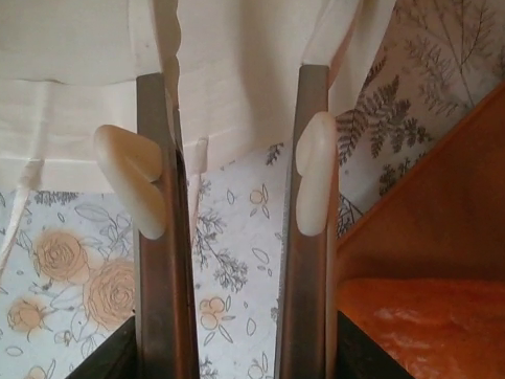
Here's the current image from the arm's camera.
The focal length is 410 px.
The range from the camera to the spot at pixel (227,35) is 8 inches.
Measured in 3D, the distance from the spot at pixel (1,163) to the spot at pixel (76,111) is 2 inches.
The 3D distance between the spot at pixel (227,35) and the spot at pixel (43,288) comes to 7 inches.
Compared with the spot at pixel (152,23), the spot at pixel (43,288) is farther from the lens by 5 inches.
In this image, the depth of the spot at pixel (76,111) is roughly 8 inches.
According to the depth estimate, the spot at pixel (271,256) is 9 inches from the camera.
